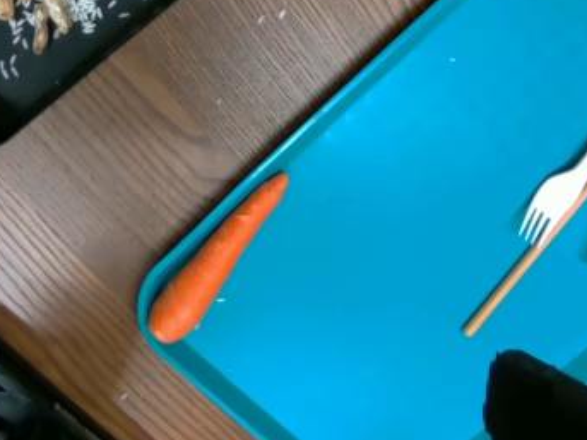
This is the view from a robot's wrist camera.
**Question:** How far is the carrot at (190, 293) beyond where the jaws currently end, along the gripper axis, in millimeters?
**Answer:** Estimated 218 mm.

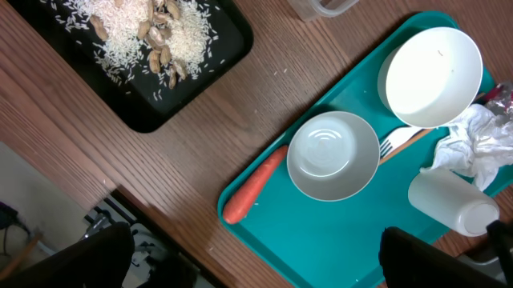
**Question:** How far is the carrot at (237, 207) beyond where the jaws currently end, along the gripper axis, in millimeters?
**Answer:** Estimated 214 mm.

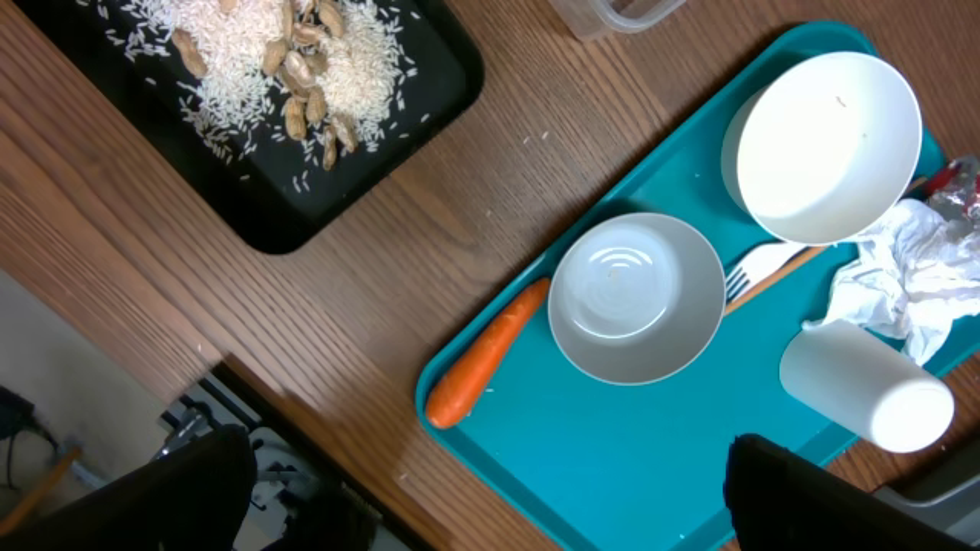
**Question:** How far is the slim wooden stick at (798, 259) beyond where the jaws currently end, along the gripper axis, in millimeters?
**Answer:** Estimated 271 mm.

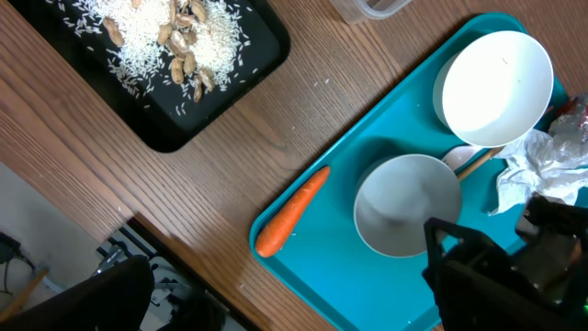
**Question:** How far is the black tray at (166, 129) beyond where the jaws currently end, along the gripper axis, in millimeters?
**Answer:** Estimated 256 mm.

